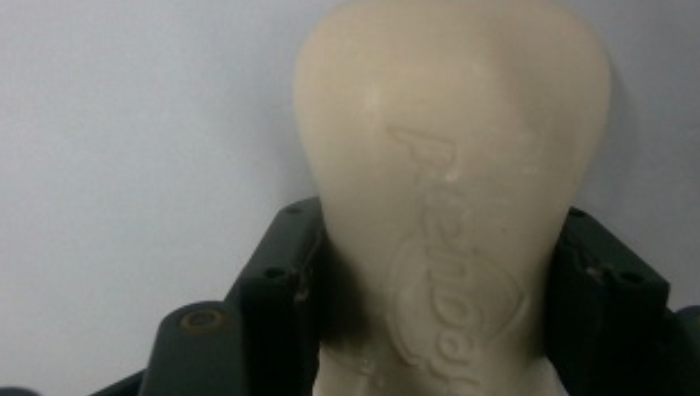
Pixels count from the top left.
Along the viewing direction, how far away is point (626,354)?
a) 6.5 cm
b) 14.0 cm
a)
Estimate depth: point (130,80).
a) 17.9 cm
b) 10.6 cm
b)
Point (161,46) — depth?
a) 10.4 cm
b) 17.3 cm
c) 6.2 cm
a)
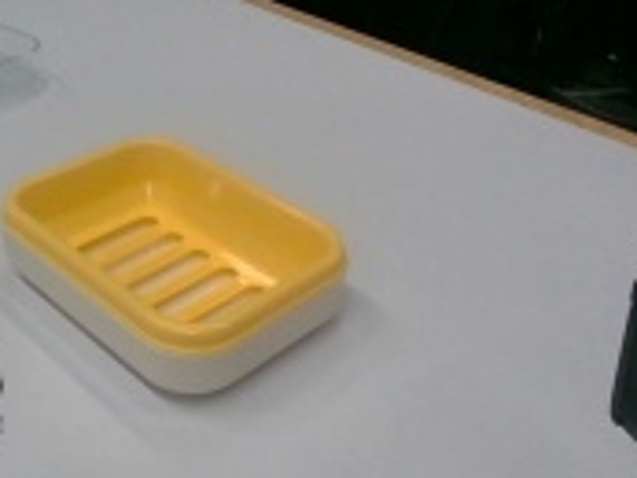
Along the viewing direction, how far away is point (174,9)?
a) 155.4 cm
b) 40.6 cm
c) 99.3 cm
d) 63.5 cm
d)
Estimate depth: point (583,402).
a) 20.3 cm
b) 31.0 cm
b)
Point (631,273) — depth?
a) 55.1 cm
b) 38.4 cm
b)
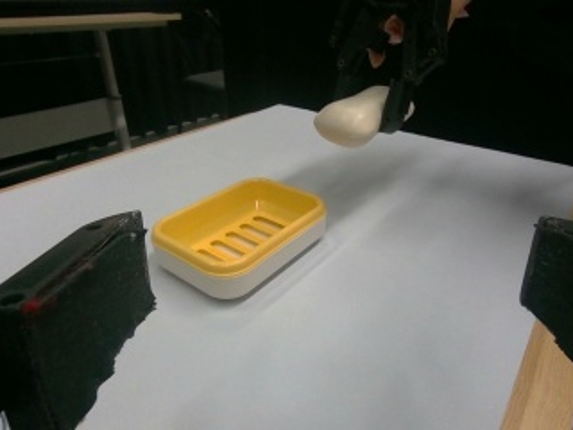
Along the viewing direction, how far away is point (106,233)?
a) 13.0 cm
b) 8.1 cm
b)
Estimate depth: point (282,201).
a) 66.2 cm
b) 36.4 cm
b)
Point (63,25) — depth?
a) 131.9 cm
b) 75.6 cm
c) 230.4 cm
a)
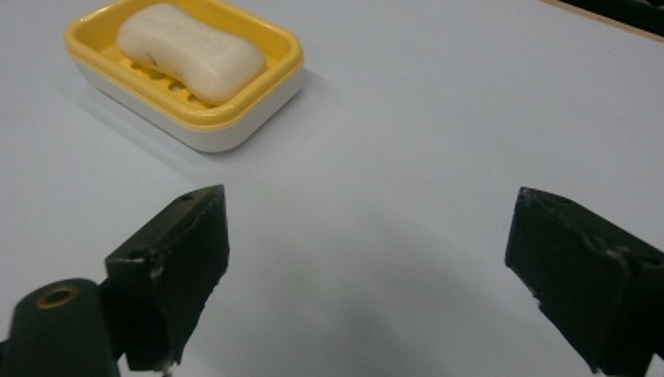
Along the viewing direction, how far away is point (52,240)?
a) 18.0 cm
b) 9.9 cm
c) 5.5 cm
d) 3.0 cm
a)
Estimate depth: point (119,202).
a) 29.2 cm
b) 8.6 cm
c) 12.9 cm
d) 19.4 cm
d)
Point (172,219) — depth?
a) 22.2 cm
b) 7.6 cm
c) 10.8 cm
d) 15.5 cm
b)
